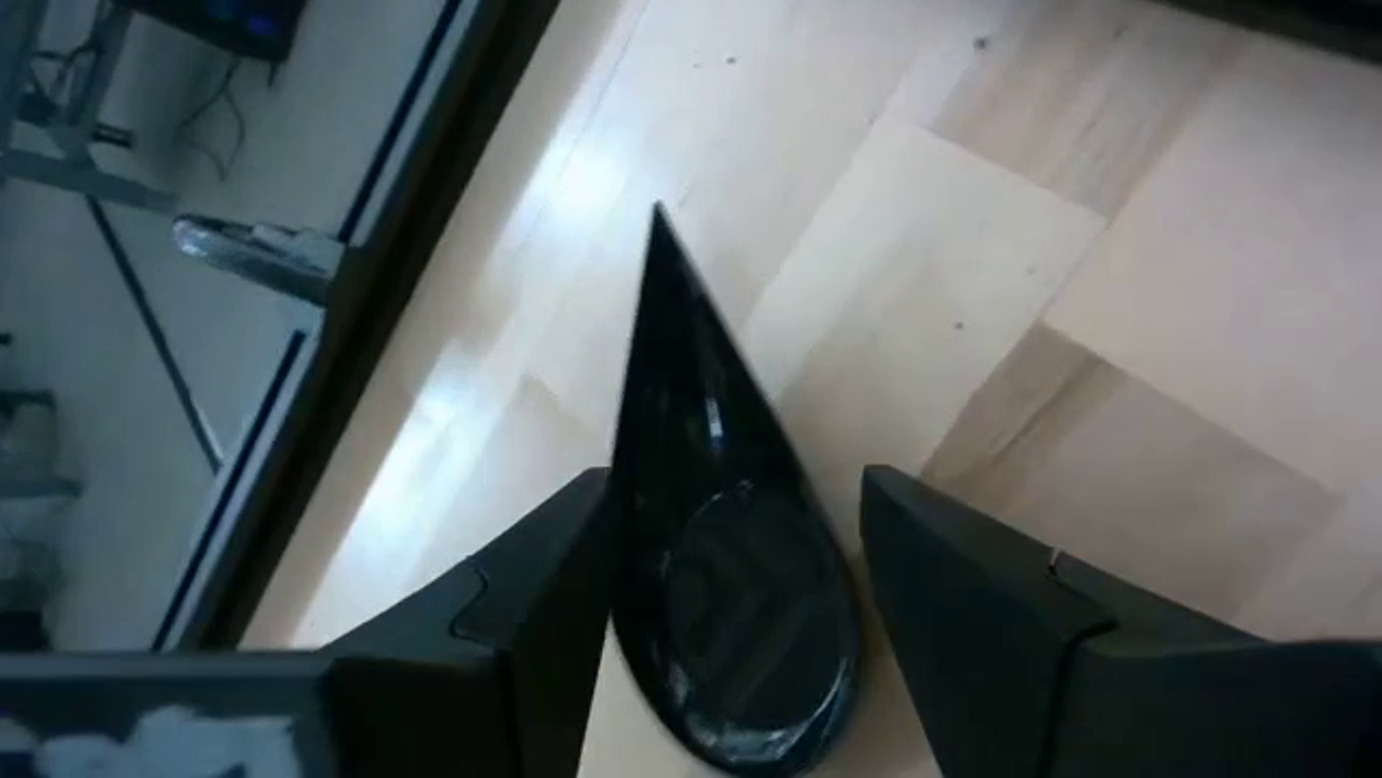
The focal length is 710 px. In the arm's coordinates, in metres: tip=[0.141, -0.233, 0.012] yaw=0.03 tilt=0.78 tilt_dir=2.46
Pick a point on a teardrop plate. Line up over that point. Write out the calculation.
Teardrop plate: pixel (726, 584)
Spot straight below the gripper: (798, 497)
Error right in the picture ≈ -0.013 m
Error up in the picture ≈ -0.016 m
Picture right, in the arm's axes = (cos(yaw), sin(yaw)) = (cos(0.03), sin(0.03)) = (1.000, 0.030)
Picture up, in the arm's axes = (-sin(yaw), cos(yaw)) = (-0.030, 1.000)
Move = error right × picture right + error up × picture up = -0.013 × (1.000, 0.030) + (-0.016) × (-0.030, 1.000) = (-0.013, -0.016) m
Goal = tip + move = (0.141, -0.233) + (-0.013, -0.016) = (0.128, -0.249) m
Length of the move = √((-0.013)² + (-0.016)²) = 0.021 m
Lined up to begin with (within 0.02 m)? 0.021 ≥ 0.02, so no
